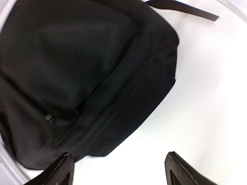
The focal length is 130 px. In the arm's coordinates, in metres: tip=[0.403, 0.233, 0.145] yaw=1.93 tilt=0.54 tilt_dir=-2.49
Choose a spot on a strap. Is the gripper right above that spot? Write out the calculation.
Strap: pixel (185, 10)
Where the gripper would land: (136, 124)
Gap right in the image ≈ 0.113 m
Gap up in the image ≈ 0.230 m
Image right, in the arm's axes = (cos(yaw), sin(yaw)) = (cos(1.93), sin(1.93)) = (-0.352, 0.936)
Image up, in the arm's axes = (-sin(yaw), cos(yaw)) = (-0.936, -0.352)
Move = gap right × image right + gap up × image up = 0.113 × (-0.352, 0.936) + 0.230 × (-0.936, -0.352) = (-0.255, 0.025) m
Target = tip + move = (0.403, 0.233) + (-0.255, 0.025) = (0.148, 0.258) m
Distance to move = √((-0.255)² + 0.025²) = 0.256 m
Lined up (within 0.02 m)? 0.256 ≥ 0.02, so no
